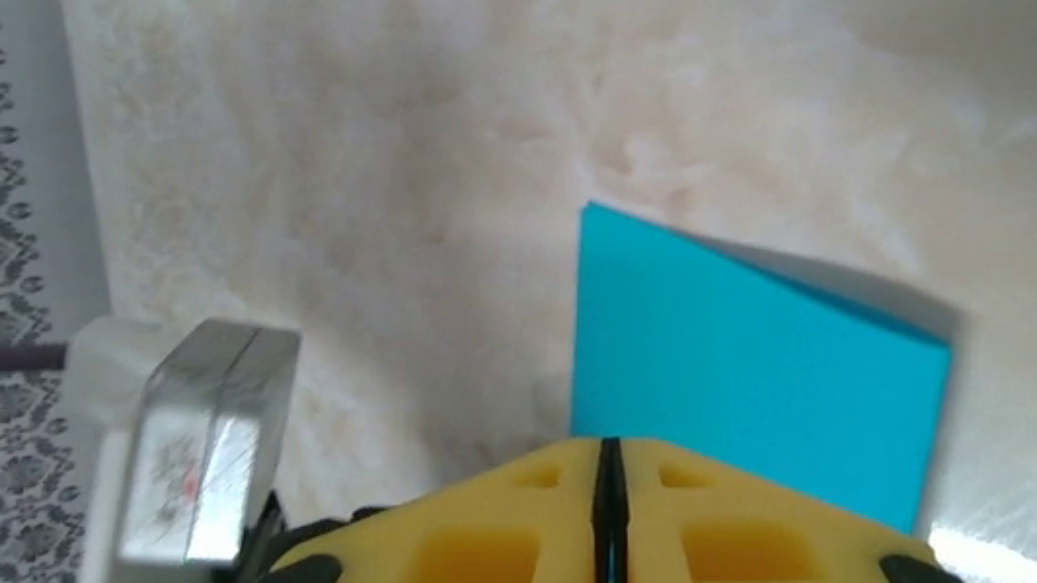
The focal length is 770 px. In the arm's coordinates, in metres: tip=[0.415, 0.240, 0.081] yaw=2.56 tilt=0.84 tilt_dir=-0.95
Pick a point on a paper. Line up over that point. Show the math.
Paper: pixel (767, 383)
Where the gripper would land: (881, 330)
Offset right in the image ≈ -0.025 m
Offset up in the image ≈ -0.019 m
Image right, in the arm's axes = (cos(yaw), sin(yaw)) = (cos(2.56), sin(2.56)) = (-0.836, 0.549)
Image up, in the arm's axes = (-sin(yaw), cos(yaw)) = (-0.549, -0.836)
Move = offset right * image right + offset up * image up = -0.025 * (-0.836, 0.549) + (-0.019) * (-0.549, -0.836) = (0.031, 0.002) m
Target = tip + move = (0.415, 0.240) + (0.031, 0.002) = (0.446, 0.242) m
Distance to move = sqrt(0.031^2 + 0.002^2) = 0.031 m
Lined up before moving (within 0.02 m)? 0.031 >= 0.02, so no
